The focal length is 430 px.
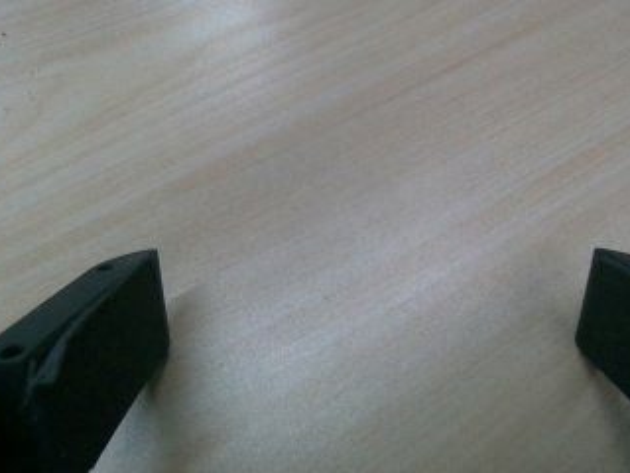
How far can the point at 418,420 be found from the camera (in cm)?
9.7

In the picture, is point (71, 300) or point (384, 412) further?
point (384, 412)

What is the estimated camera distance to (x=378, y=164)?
0.415 ft

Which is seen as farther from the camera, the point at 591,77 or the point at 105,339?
the point at 591,77

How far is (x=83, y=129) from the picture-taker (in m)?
0.137

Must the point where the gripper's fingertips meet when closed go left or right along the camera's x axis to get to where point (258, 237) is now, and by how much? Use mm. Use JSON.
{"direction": "left", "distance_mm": 29}

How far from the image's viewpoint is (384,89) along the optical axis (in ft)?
0.452

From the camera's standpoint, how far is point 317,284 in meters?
0.112

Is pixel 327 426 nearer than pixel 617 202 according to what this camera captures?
Yes

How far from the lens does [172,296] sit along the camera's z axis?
0.113 metres

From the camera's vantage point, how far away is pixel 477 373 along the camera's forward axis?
0.101 m

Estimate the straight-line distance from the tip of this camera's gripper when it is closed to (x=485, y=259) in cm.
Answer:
3.3

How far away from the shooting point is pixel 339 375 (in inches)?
4.04

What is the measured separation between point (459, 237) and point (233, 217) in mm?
63

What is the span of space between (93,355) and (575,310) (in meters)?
0.109

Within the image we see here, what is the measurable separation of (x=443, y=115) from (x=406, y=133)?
0.55 inches

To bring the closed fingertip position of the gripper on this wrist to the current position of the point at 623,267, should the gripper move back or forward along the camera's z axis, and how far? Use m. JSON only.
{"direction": "back", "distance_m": 0.039}

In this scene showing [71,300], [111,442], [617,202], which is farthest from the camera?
[617,202]

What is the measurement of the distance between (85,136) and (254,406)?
0.098 m

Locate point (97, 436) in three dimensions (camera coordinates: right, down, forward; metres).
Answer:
(-0.034, 0.031, 0.067)

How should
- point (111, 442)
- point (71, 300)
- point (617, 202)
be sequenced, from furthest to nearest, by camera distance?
point (617, 202) > point (111, 442) > point (71, 300)

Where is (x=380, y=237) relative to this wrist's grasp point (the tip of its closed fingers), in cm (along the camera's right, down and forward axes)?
(0.5, -0.7, 0.4)

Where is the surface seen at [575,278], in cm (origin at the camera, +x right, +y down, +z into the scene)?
(6.9, 1.1, 11.0)

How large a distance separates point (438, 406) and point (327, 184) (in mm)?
66

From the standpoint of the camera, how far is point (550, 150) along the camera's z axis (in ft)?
0.414

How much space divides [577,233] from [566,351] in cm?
3.4

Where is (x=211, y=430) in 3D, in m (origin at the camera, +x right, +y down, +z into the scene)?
(-0.024, 0.045, 0.099)
